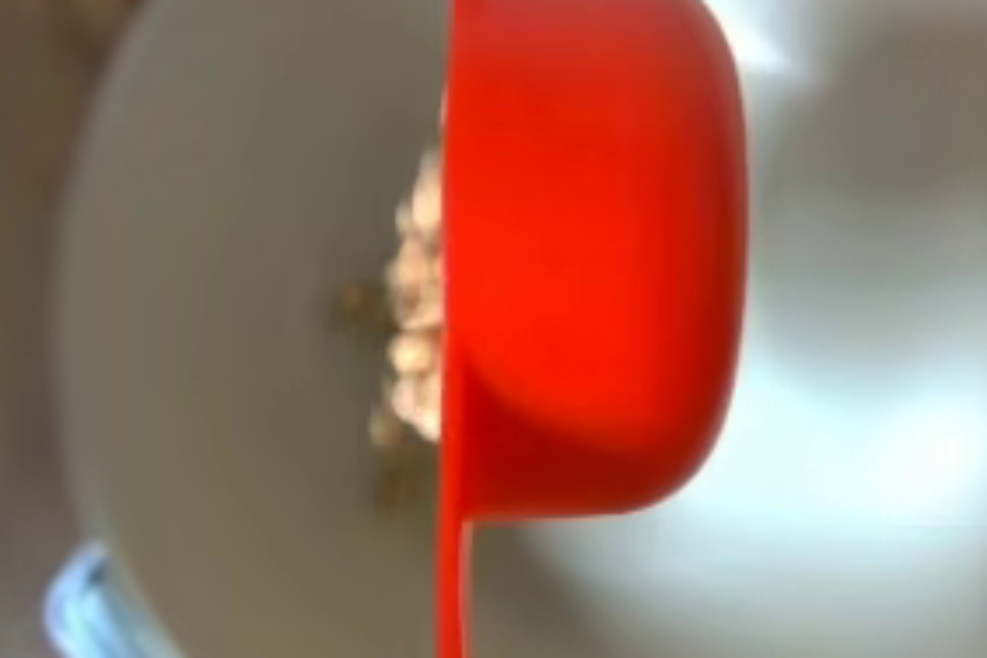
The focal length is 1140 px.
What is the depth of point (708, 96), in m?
0.103
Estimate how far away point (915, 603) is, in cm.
17.6
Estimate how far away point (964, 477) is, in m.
0.183
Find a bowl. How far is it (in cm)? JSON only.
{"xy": [824, 631], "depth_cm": 18.8}
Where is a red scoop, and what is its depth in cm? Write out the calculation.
Pixel: (589, 173)
Edge pixels: (445, 378), (728, 383)
Size in pixels = √((728 - 445)² + (383 - 378)²) = 283 px
Actual size ≈ 2.6 cm
Depth = focal length × actual size / size in pixels = 1140 × 2.6 / 283 = 10.5 cm
